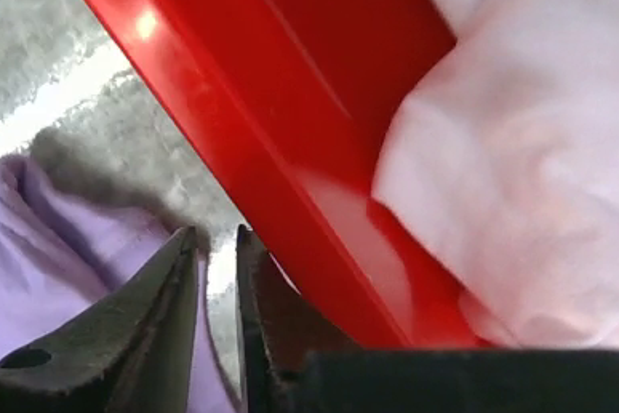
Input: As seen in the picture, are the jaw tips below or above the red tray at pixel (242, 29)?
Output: below
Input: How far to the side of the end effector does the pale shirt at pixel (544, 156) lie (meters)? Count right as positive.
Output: +0.086
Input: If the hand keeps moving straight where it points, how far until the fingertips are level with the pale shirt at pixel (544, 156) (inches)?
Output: 1.1
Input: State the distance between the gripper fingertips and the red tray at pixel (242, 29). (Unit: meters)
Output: 0.051
